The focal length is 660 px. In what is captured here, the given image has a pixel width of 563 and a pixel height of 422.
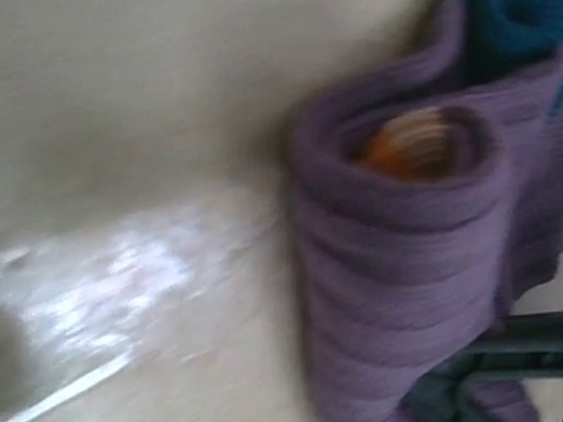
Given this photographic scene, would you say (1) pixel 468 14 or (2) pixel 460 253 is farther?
(1) pixel 468 14

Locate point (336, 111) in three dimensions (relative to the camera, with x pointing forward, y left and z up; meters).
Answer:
(0.126, -0.011, 0.019)

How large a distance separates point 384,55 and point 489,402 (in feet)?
0.276

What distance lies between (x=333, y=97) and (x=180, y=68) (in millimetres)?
32

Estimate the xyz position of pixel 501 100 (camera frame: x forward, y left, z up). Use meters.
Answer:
(0.137, -0.046, 0.023)

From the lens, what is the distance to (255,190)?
125mm

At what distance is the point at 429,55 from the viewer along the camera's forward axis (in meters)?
0.135

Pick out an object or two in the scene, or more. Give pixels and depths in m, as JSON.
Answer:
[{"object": "roll", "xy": [429, 265], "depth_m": 0.115}]

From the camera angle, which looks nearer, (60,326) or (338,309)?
(60,326)

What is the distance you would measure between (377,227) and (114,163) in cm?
4.4

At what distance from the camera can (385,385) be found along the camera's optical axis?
134 millimetres

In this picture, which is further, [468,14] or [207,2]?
[468,14]

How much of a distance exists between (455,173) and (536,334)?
5.7cm

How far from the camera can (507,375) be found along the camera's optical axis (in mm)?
146

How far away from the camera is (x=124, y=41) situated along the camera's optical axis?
10.0 cm

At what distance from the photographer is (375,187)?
11.1 centimetres

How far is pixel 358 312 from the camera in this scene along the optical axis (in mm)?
124

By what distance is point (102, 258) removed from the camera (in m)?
0.108
